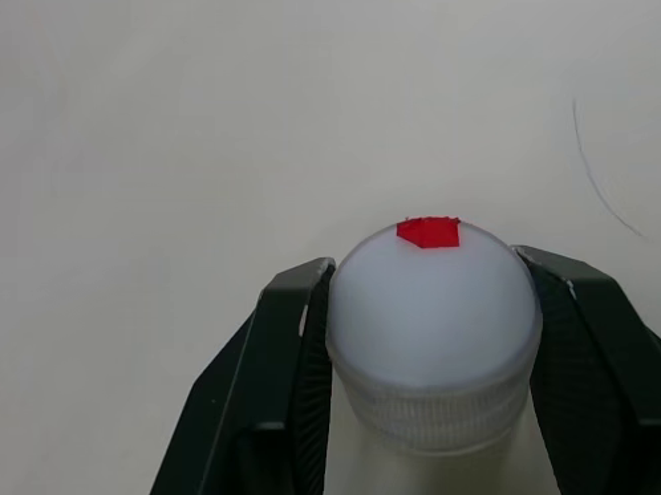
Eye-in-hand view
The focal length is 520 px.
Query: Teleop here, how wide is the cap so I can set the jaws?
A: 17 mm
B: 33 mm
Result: B
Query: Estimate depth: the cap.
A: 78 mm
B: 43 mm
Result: A
